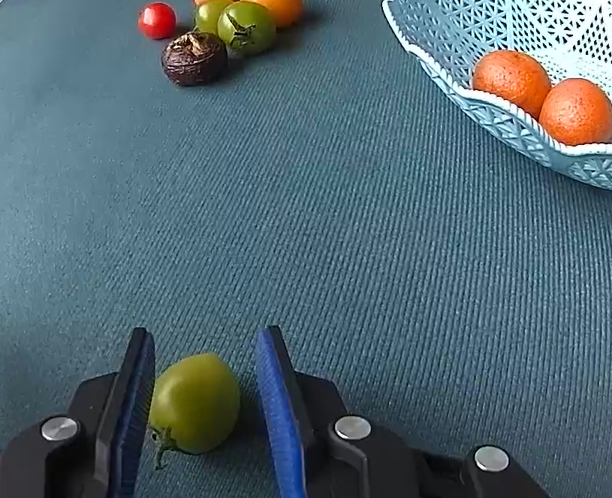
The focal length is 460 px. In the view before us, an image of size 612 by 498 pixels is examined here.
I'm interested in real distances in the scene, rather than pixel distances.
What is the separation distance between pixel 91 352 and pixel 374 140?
154 millimetres

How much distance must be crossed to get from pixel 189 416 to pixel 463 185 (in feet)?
0.467

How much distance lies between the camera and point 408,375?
14.8 centimetres

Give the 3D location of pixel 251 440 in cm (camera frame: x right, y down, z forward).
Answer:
(-1.5, 6.2, 14.0)

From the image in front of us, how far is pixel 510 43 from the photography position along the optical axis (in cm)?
24.1

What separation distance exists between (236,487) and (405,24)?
0.675 ft

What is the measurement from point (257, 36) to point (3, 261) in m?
0.187

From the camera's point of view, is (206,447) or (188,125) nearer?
(206,447)

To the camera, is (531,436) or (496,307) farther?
(496,307)

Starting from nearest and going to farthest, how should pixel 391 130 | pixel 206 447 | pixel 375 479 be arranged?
pixel 375 479
pixel 206 447
pixel 391 130

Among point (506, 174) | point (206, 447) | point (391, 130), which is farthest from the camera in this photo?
point (391, 130)

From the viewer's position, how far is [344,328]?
0.159 metres

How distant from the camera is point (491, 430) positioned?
0.134 metres

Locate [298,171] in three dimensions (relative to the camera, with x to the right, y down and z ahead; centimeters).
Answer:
(-0.3, -3.4, 20.4)

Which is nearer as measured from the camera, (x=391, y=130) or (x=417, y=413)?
(x=417, y=413)

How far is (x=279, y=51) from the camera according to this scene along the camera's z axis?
26.3 centimetres

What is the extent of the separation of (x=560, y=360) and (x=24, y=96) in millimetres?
347

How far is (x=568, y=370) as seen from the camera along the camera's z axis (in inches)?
5.51

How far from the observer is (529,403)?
0.137 meters

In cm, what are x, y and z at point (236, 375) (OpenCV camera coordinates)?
(-2.2, 4.3, 15.3)

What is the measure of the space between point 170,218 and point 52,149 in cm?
10.1

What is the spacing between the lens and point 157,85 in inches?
10.02

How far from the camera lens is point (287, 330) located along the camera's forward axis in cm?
16.1
